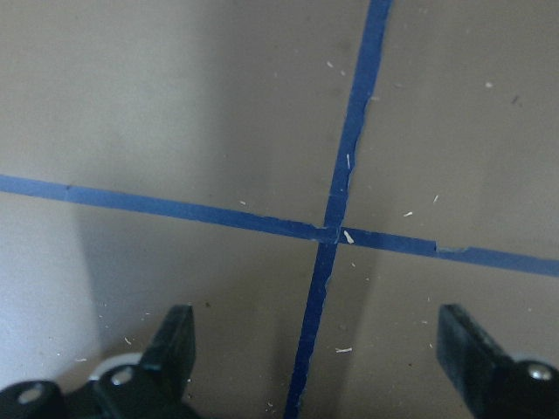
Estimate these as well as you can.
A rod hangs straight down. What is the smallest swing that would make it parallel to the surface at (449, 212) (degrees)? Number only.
90
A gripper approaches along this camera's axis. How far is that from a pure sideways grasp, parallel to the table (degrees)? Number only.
64
